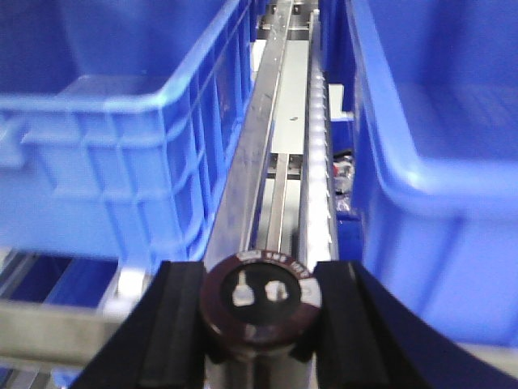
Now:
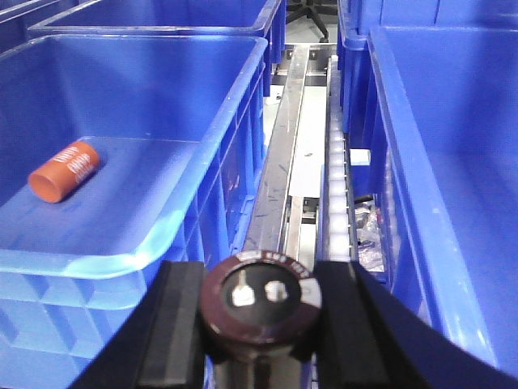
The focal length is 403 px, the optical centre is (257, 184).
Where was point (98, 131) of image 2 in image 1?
[96, 69]
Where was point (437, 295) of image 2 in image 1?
[375, 114]
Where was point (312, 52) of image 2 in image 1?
[295, 6]
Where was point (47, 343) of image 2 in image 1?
[82, 189]
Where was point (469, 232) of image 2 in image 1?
[427, 141]
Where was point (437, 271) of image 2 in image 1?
[377, 102]
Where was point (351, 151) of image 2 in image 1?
[330, 86]
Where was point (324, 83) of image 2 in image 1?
[307, 37]
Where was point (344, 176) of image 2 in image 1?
[323, 105]
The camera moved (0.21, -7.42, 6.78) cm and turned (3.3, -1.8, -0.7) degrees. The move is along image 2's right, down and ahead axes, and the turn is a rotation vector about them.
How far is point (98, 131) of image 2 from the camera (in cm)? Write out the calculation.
Match in image 1: (96, 69)
Lens distortion: small
Without the rotation = (96, 69) rotated by (-3.3, 1.8, 0.7) degrees = (114, 93)
Parallax in y = 93 - 131 = -38 px
Pixels from centre = 93 - 184 = -91 px
Depth = (focal length × move down - pixels from centre × move ahead) / parallax = (403 × (-7.42) - (-91) × 6.78) / (-38) = (-2990.26 - (-616.98)) / (-38) = -2373.28 / (-38) = 62.5 cm
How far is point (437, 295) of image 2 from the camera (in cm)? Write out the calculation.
Match in image 1: (375, 114)
Lens distortion: small
Without the rotation = (375, 114) rotated by (-3.3, 1.8, 0.7) degrees = (389, 139)
Parallax in y = 139 - 295 = -156 px
Pixels from centre = 139 - 184 = -45 px
Depth = (focal length × move down - pixels from centre × move ahead) / parallax = (403 × (-7.42) - (-45) × 6.78) / (-156) = (-2990.26 - (-305.1)) / (-156) = -2685.16 / (-156) = 17.2 cm
